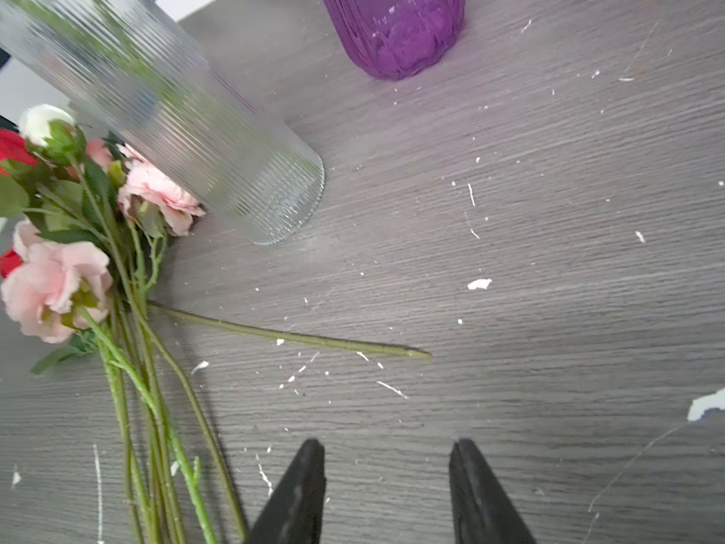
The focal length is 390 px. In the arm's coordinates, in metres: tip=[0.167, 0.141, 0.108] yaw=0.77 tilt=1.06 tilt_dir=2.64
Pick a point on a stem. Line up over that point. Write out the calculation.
Stem: pixel (373, 348)
Going straight down, the gripper lands at: (499, 460)
Error right in the picture ≈ -0.067 m
Error up in the picture ≈ 0.056 m
Picture right, in the arm's axes = (cos(yaw), sin(yaw)) = (cos(0.77), sin(0.77)) = (0.718, 0.696)
Picture up, in the arm's axes = (-sin(yaw), cos(yaw)) = (-0.696, 0.718)
Move = error right · picture right + error up · picture up = -0.067 · (0.718, 0.696) + 0.056 · (-0.696, 0.718) = (-0.087, -0.006) m
Target = tip + move = (0.167, 0.141) + (-0.087, -0.006) = (0.080, 0.135) m
Distance to move = √((-0.087)² + (-0.006)²) = 0.087 m
Lined up to begin with (within 0.02 m)? 0.087 ≥ 0.02, so no
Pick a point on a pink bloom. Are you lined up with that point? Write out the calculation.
Pink bloom: pixel (63, 280)
Going straight down, the gripper lands at: (499, 460)
Error right in the picture ≈ -0.302 m
Error up in the picture ≈ 0.118 m
Picture right, in the arm's axes = (cos(yaw), sin(yaw)) = (cos(0.77), sin(0.77)) = (0.718, 0.696)
Picture up, in the arm's axes = (-sin(yaw), cos(yaw)) = (-0.696, 0.718)
Move = error right · picture right + error up · picture up = -0.302 · (0.718, 0.696) + 0.118 · (-0.696, 0.718) = (-0.299, -0.125) m
Target = tip + move = (0.167, 0.141) + (-0.299, -0.125) = (-0.132, 0.016) m
Distance to move = √((-0.299)² + (-0.125)²) = 0.324 m
Lined up (within 0.02 m)? 0.324 ≥ 0.02, so no
